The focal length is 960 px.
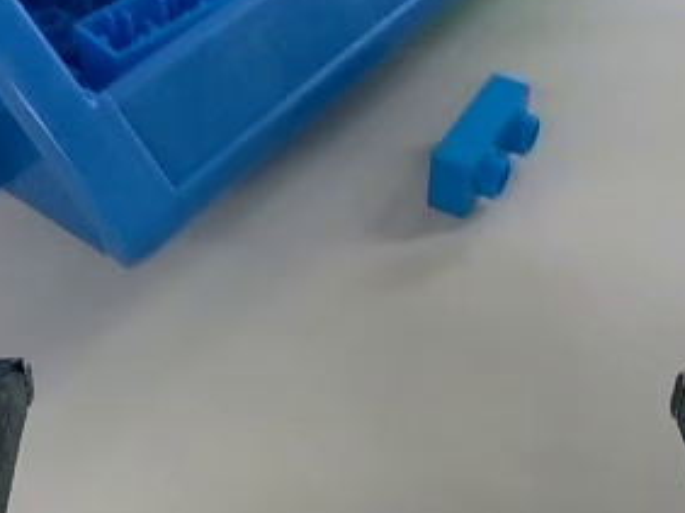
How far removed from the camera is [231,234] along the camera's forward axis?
212 millimetres

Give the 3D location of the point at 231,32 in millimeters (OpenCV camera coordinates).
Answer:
(-22, -43, 188)

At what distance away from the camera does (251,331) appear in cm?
19.2

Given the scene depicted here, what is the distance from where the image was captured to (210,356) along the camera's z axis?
0.616ft

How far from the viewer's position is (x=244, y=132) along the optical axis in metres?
0.190

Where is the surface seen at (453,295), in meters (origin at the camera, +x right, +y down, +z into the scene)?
(0.022, 0.008, 0.195)

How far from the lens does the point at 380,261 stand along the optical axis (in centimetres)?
20.3

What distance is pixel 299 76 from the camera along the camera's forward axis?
0.649 ft

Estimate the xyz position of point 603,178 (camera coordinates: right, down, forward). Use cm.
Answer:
(5.7, -1.7, 21.5)

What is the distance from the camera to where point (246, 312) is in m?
0.196

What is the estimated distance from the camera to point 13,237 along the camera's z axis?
217 millimetres

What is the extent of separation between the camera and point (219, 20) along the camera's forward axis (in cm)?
18.8
